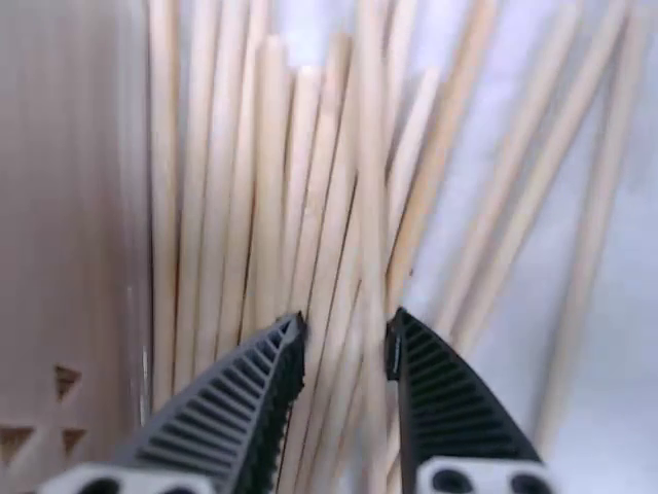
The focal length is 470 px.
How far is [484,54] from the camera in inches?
4.12

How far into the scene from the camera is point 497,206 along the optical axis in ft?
0.370

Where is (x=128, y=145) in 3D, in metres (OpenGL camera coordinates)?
(-0.055, 0.027, -0.134)

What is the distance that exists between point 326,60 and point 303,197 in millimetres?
38

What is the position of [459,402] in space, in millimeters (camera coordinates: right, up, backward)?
(33, -38, -112)

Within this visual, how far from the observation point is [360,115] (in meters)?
0.123

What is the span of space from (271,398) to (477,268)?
0.203ft

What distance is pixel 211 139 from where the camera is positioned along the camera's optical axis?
131 millimetres

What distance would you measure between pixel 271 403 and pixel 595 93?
0.343 feet

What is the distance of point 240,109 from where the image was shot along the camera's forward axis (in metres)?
0.130

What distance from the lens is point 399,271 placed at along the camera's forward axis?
0.128m

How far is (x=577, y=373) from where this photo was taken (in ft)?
0.421

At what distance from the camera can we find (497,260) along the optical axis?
0.117m

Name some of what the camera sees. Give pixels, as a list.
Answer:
- basket wall (62, 207)

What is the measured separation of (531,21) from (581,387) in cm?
9.6
